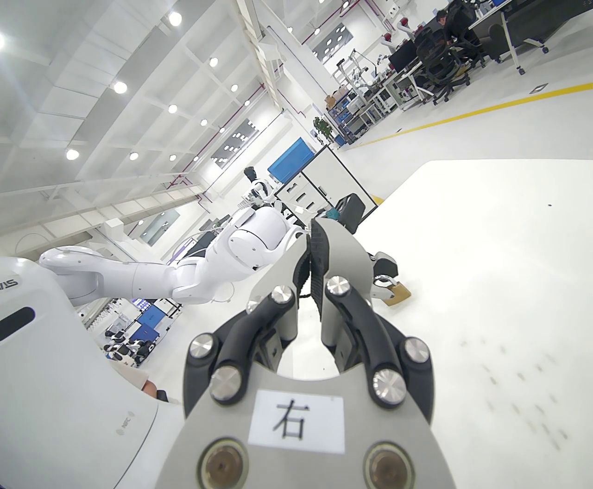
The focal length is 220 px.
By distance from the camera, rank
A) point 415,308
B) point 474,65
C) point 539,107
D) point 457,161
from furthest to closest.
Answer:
point 474,65 > point 539,107 > point 457,161 > point 415,308

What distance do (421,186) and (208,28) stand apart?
519.3 centimetres

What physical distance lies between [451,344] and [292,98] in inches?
270.36

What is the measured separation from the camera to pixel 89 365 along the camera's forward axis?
1.109ft

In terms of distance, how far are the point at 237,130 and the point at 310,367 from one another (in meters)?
6.722

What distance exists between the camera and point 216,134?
6.059 m

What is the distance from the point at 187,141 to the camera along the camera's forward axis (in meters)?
5.767

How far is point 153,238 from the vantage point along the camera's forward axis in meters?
5.809

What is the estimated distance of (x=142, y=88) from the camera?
12.120 ft

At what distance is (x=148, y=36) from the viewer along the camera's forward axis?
3.059 meters

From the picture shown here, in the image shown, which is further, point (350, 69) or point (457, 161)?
point (350, 69)

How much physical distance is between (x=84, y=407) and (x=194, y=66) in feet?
18.302

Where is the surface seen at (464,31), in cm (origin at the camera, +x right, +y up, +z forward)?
(258.3, 315.5, 320.8)

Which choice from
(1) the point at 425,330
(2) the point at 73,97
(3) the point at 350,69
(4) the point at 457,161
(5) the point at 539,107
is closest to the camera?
(1) the point at 425,330

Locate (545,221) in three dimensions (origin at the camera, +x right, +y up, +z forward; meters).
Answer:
(0.316, 0.012, 0.266)

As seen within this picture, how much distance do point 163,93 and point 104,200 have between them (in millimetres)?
2750

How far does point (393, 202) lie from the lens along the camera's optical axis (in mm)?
629

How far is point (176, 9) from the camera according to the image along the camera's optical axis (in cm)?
301.2

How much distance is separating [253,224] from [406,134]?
4322mm

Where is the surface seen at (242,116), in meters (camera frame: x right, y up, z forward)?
(-1.603, 3.171, 6.034)

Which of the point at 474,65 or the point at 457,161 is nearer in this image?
the point at 457,161

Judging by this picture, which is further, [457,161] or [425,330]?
[457,161]

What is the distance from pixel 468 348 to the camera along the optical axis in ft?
0.780
